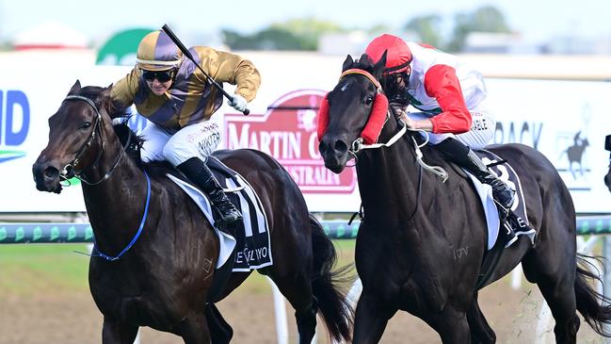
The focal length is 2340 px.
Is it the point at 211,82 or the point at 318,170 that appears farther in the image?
the point at 318,170

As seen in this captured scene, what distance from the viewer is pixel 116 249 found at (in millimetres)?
10317

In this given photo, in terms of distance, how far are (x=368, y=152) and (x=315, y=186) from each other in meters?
4.54

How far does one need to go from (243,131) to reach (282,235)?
221 cm

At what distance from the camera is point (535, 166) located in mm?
12574

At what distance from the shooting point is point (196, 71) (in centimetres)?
1138

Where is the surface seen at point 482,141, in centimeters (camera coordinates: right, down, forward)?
(90, -15, 1192)

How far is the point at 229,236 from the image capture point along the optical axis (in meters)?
11.2

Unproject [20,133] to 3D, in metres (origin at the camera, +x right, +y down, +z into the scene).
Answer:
(-1.64, -0.22, 13.40)

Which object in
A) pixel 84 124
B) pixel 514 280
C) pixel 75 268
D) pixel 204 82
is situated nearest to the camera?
pixel 84 124

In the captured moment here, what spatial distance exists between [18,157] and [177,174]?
90.2 inches

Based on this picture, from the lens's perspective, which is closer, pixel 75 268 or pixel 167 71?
pixel 167 71

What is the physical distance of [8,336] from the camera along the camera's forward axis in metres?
17.6

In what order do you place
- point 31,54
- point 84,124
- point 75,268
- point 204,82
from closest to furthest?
point 84,124 < point 204,82 < point 75,268 < point 31,54

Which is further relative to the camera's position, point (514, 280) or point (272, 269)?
point (514, 280)

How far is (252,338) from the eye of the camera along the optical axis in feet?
57.9

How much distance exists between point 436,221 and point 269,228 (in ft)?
5.46

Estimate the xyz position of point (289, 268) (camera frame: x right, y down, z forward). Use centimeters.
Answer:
(-8, 51, 1232)

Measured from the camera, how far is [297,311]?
12689mm

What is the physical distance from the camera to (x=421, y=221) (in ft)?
34.0

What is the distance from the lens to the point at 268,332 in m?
18.4

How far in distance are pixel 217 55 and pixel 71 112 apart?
2073mm

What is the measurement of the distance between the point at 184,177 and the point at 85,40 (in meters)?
49.7
